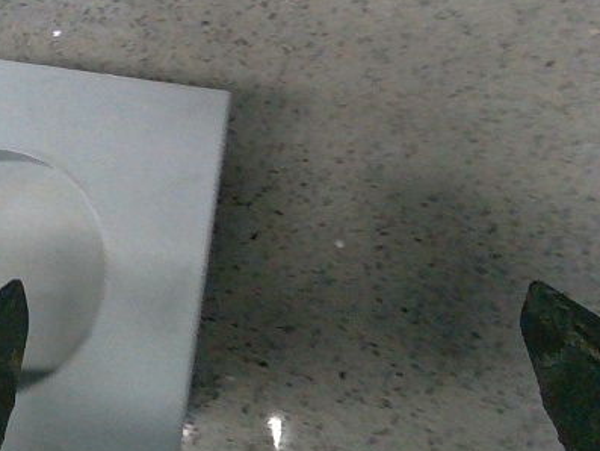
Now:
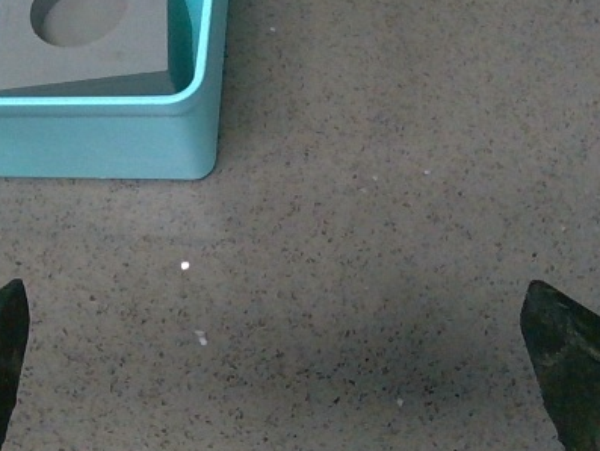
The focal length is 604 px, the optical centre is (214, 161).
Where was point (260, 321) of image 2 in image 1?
hidden
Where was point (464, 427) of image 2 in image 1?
[421, 281]
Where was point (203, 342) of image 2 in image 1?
hidden
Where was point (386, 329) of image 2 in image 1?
[335, 145]
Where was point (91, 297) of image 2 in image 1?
out of view
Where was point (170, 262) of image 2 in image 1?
[34, 26]
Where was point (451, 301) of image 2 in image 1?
[428, 116]
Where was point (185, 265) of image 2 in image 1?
[56, 32]
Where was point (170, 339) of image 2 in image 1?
hidden
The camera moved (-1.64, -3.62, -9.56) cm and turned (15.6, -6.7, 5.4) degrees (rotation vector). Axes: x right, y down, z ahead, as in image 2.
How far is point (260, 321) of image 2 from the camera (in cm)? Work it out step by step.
Match in image 1: hidden, so can't triangulate
Depth by eye ≈ 30.0 cm
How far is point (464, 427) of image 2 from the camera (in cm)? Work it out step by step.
Match in image 1: (421, 281)
Lens distortion: small
With the camera's turn undone = (421, 281) rotated by (-15.6, 6.7, -5.4) degrees = (550, 451)
Shift in x = 550 - 464 = 86 px
Pixels from centre = 550 - 214 = 336 px
Depth = (focal length · move right - pixels from centre · move ahead) / shift = (604 · (-1.64) - 336 · (-9.56)) / 86 = (-990.56 - (-3212.16)) / 86 = 2221.6 / 86 = 25.8 cm
